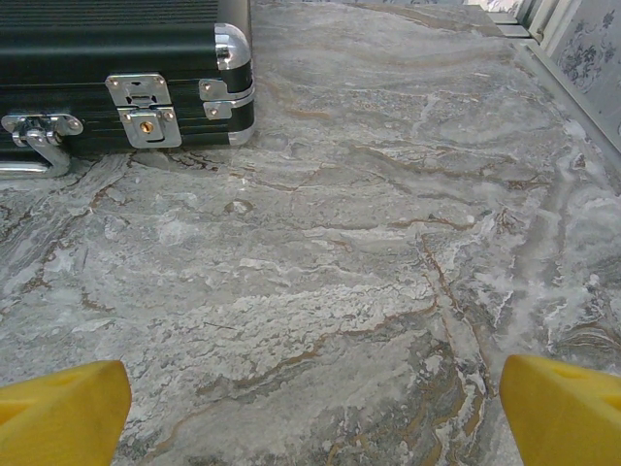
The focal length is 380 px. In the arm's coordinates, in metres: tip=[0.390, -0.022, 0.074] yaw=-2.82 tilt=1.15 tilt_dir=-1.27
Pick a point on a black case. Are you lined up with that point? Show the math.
Black case: at (102, 75)
Where the gripper would land if lowered straight down: (310, 432)
Gap right in the picture ≈ -0.096 m
Gap up in the picture ≈ 0.132 m
Picture right, in the arm's axes = (cos(yaw), sin(yaw)) = (cos(-2.82), sin(-2.82)) = (-0.949, -0.316)
Picture up, in the arm's axes = (-sin(yaw), cos(yaw)) = (0.316, -0.949)
Move = gap right × picture right + gap up × picture up = -0.096 × (-0.949, -0.316) + 0.132 × (0.316, -0.949) = (0.133, -0.095) m
Target = tip + move = (0.390, -0.022) + (0.133, -0.095) = (0.523, -0.117) m
Length of the move = √(0.133² + (-0.095)²) = 0.163 m
Lined up (within 0.02 m)? 0.163 ≥ 0.02, so no
